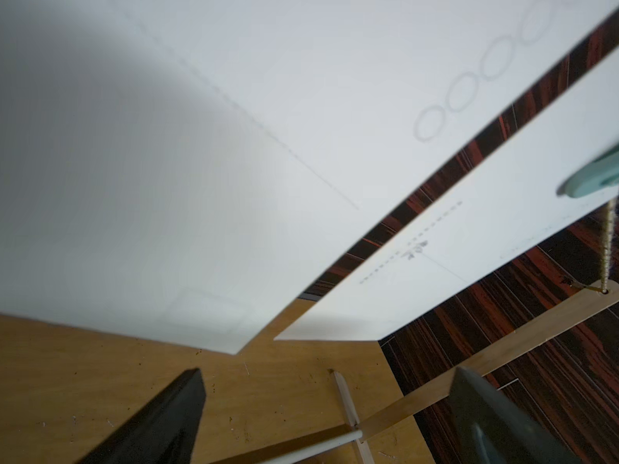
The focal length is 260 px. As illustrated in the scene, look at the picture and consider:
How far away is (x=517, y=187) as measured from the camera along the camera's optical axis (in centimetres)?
10.2

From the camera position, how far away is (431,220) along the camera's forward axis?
101mm

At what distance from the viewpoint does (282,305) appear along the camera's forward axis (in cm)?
10.7

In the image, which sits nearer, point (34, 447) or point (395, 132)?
point (395, 132)

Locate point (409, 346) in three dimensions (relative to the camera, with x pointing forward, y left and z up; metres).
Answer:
(0.737, -0.292, -0.311)

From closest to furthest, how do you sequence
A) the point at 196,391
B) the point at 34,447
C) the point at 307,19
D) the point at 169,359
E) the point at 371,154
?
the point at 307,19 < the point at 371,154 < the point at 196,391 < the point at 34,447 < the point at 169,359

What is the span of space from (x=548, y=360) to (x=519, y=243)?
0.596 m

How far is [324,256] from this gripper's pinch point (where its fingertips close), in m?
0.043

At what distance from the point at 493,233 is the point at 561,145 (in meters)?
0.048

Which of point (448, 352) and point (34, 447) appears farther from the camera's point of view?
point (448, 352)

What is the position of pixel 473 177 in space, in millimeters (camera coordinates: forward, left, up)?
(89, -58, 18)

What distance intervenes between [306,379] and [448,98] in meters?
0.528

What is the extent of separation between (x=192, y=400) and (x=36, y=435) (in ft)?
0.959

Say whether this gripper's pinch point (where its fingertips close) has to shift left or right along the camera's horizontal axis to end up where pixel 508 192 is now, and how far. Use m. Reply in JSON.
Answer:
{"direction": "right", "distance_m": 0.077}

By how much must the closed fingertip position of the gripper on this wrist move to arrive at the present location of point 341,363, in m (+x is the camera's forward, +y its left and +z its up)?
(0.499, -0.070, -0.233)

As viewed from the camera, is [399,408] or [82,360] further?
[399,408]

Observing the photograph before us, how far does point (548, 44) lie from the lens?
0.063m

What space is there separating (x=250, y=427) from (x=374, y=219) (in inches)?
15.96

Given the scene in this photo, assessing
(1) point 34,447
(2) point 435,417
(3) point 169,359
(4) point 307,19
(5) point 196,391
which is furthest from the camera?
(2) point 435,417

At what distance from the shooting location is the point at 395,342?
767 millimetres

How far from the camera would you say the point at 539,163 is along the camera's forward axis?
94mm

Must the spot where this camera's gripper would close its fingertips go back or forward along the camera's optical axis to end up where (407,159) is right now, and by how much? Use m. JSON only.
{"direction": "back", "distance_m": 0.021}

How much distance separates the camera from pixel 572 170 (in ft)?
0.337

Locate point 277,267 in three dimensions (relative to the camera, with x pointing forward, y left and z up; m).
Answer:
(0.090, 0.010, -0.012)

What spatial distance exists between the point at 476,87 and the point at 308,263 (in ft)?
0.226

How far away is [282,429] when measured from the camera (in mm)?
403

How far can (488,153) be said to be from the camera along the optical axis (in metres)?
0.082
